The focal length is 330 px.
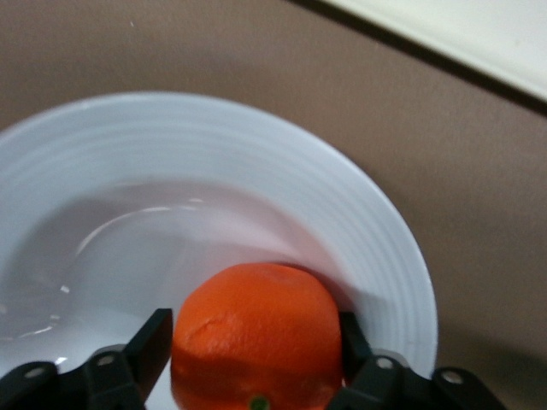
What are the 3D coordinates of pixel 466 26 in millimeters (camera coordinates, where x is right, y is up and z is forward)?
(68, 65, 117)

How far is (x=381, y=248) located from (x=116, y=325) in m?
0.140

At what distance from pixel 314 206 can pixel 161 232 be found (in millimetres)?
73

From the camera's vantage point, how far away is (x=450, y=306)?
15.6cm

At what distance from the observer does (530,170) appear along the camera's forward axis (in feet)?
0.438

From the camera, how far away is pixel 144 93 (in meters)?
0.140

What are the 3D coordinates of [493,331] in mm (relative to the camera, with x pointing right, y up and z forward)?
(105, -59, 158)

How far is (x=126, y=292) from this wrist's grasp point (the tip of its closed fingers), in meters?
0.069

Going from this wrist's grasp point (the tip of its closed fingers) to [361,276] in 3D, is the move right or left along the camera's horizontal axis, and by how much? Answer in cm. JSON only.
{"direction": "right", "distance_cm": 4.6}

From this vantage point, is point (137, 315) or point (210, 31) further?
point (137, 315)

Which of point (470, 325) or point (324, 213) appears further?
point (470, 325)

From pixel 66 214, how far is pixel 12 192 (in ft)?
0.069

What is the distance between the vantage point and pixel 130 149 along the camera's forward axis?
13.1 centimetres

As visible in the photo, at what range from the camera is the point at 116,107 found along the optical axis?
0.399ft

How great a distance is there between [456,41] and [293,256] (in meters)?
0.106

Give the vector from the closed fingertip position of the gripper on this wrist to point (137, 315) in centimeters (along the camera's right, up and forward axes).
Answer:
(-6.2, 0.7, 0.6)

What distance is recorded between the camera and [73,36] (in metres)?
0.135

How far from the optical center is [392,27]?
0.121m

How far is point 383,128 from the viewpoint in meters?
0.135

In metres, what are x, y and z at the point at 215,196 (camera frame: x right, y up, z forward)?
(-0.026, 0.005, 0.143)

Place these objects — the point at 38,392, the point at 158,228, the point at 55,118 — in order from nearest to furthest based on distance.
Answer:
the point at 38,392 < the point at 55,118 < the point at 158,228

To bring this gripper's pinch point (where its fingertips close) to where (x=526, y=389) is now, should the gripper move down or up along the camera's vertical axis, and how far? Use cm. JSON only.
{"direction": "down", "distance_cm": 2.9}

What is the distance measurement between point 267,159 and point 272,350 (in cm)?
6.9

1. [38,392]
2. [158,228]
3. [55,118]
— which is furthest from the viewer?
[158,228]

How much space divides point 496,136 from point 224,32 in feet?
0.378

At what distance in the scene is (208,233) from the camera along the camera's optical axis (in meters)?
0.151

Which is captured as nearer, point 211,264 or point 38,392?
point 38,392
